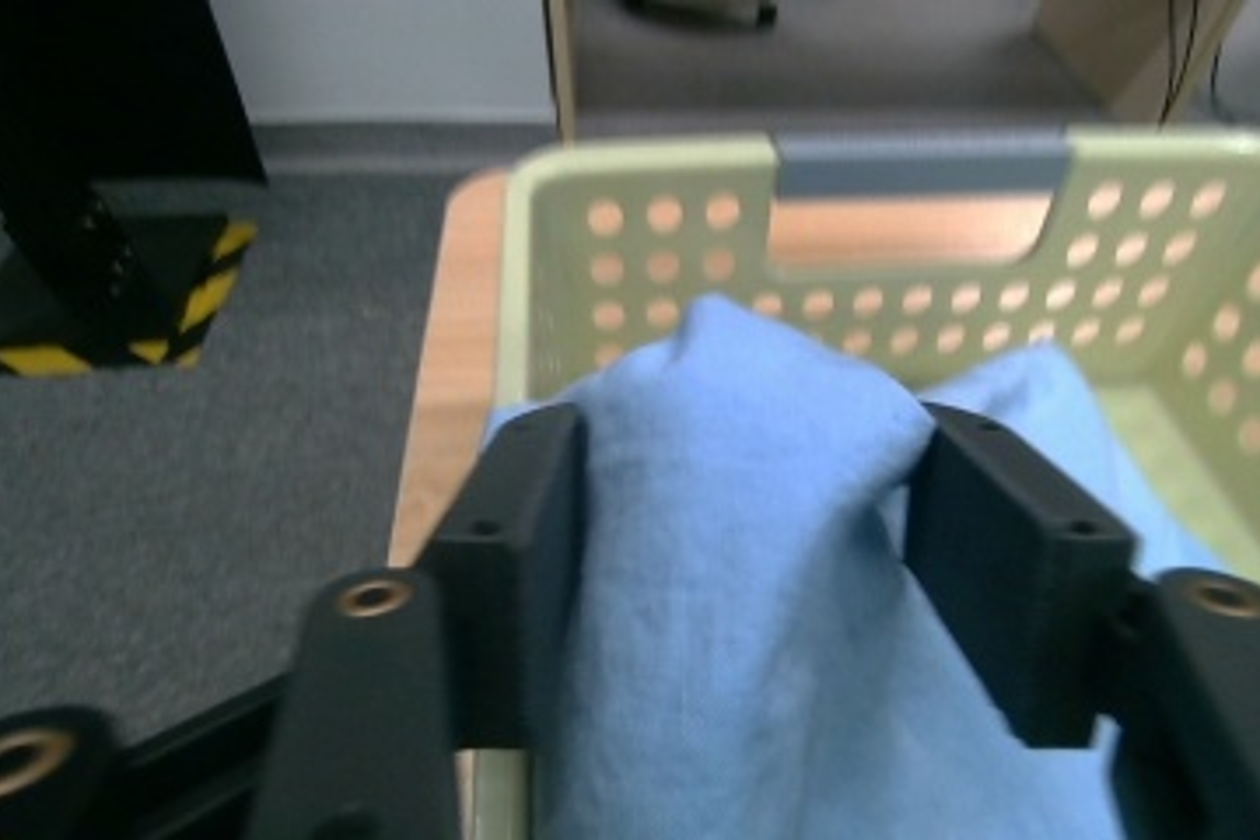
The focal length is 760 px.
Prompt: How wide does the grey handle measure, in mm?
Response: I'd say 15 millimetres.

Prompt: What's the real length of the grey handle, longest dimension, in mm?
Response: About 77 millimetres, I think.

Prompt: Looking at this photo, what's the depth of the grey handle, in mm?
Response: Around 193 millimetres.

